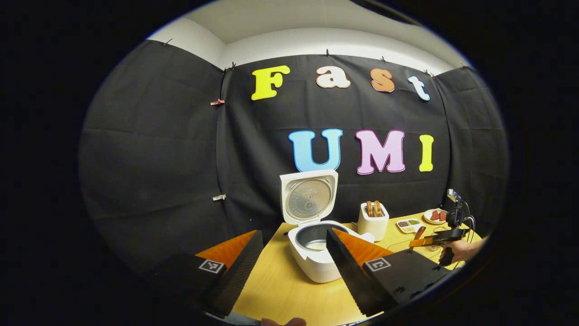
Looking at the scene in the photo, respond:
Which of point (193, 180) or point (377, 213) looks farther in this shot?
point (193, 180)

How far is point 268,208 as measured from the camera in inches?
37.58

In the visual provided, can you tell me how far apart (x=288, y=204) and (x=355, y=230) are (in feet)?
1.55

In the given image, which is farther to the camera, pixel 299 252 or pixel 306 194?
pixel 306 194

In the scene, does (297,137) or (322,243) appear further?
(297,137)

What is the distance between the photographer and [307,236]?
545 mm

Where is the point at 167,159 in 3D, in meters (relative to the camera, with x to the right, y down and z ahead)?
(-0.607, -0.037, 0.529)

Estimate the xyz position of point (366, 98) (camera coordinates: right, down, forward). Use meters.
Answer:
(0.519, -0.522, 0.780)

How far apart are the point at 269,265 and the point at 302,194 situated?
1.226 ft

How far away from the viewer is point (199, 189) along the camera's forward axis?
72.1 cm

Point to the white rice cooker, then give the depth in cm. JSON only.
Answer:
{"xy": [316, 253], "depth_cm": 32.8}

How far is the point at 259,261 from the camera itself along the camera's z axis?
49.0 centimetres

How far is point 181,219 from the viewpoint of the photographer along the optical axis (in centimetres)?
55.4

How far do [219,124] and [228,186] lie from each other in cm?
50.5

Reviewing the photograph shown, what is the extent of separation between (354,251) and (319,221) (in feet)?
1.82

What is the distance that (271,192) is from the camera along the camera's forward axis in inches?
36.29

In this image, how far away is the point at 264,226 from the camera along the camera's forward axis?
0.96 metres

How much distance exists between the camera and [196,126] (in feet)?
2.37
